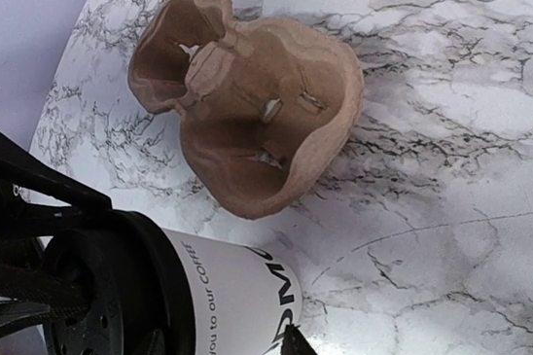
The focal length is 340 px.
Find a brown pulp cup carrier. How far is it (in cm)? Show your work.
Position in the image: (263, 90)
Edges: (200, 179), (278, 18)
Size in pixels = sqrt((278 - 200)**2 + (179 - 18)**2) = 179 px
Real size ~ 10.3 cm
Distance from the camera = focal length * real size / size in pixels = 340 * 10.3 / 179 = 19.6 cm
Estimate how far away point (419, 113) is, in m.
0.156
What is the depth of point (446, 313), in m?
0.127
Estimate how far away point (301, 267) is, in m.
0.186
